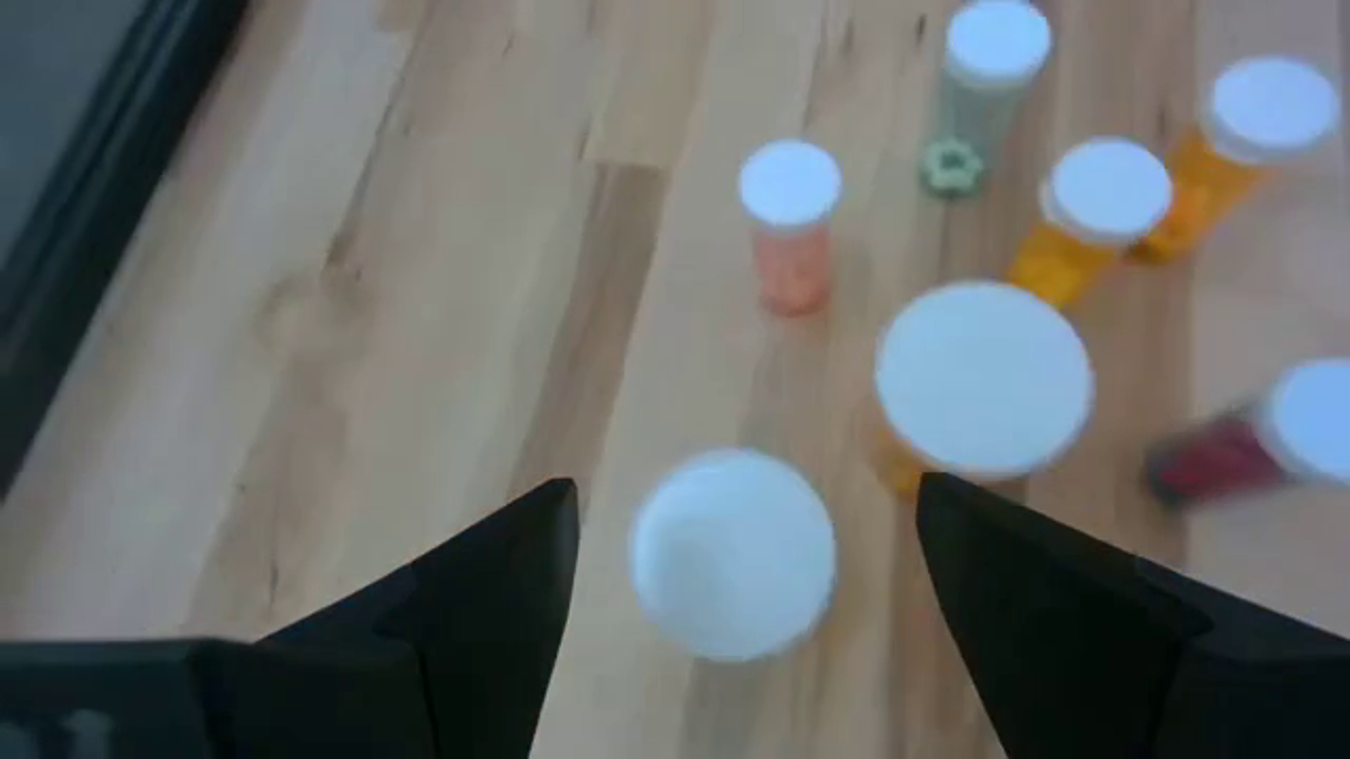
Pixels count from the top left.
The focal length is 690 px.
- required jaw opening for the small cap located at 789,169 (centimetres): 3
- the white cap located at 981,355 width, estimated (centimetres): 5
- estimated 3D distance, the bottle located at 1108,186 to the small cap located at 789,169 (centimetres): 8
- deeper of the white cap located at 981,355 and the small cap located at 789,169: small cap
